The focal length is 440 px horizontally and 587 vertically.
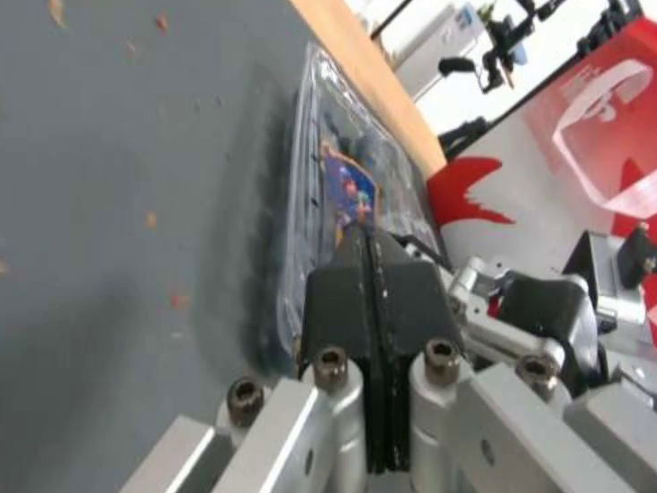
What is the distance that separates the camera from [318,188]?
0.758 ft

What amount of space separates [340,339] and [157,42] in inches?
6.40

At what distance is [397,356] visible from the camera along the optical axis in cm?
9.4

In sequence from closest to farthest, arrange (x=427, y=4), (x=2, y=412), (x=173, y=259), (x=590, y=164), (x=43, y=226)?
(x=2, y=412) < (x=43, y=226) < (x=173, y=259) < (x=590, y=164) < (x=427, y=4)

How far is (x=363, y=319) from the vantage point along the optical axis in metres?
0.10

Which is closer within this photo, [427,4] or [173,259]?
[173,259]

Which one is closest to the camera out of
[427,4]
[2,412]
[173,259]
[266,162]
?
[2,412]

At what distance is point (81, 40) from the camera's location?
16.3cm

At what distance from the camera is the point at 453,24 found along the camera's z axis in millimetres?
3147

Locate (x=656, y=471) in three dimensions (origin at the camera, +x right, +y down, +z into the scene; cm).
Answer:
(4.7, 2.4, 6.3)

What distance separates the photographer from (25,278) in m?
0.11

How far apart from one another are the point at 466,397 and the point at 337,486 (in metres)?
0.03

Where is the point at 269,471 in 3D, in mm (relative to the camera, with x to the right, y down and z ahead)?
(-9, 26, 68)

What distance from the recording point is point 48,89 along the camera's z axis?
0.14 meters

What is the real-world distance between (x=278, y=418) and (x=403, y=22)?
10.448 feet

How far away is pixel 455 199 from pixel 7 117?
0.49 m

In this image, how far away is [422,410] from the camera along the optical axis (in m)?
0.09

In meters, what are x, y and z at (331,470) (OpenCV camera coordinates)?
(0.000, 0.035, 0.092)

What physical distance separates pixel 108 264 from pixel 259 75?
7.06 inches

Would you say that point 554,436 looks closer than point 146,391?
Yes

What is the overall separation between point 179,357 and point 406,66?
11.237ft

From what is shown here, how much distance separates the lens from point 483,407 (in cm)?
7.5

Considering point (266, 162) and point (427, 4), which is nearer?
point (266, 162)
